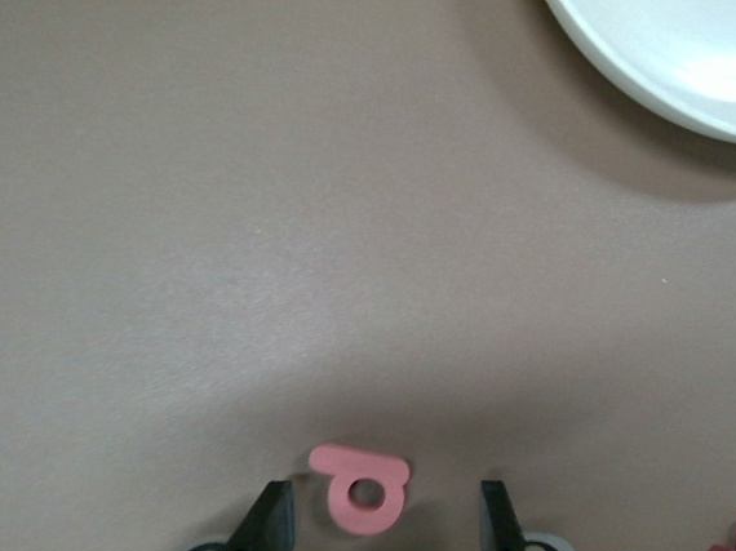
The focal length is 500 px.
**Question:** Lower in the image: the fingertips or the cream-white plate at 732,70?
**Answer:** the fingertips

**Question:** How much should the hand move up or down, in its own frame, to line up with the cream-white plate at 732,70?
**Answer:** up by 0.156 metres

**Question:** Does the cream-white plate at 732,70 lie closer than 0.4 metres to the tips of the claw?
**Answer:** yes

